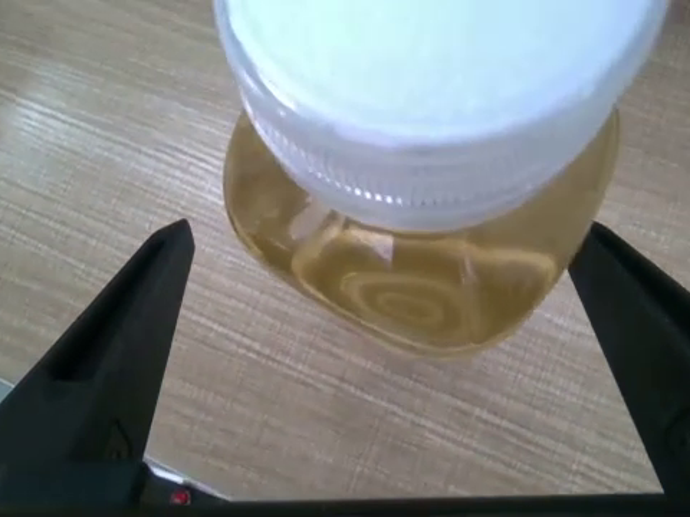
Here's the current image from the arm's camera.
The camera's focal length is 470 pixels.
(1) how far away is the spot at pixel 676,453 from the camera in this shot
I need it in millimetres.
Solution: 81 millimetres
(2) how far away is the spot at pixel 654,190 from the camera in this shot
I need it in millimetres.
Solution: 212 millimetres
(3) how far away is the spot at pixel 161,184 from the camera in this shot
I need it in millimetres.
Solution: 234 millimetres
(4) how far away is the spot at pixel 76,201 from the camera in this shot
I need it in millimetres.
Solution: 237 millimetres
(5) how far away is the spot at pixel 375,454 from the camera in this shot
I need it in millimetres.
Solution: 197 millimetres
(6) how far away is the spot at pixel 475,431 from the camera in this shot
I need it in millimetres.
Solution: 195 millimetres
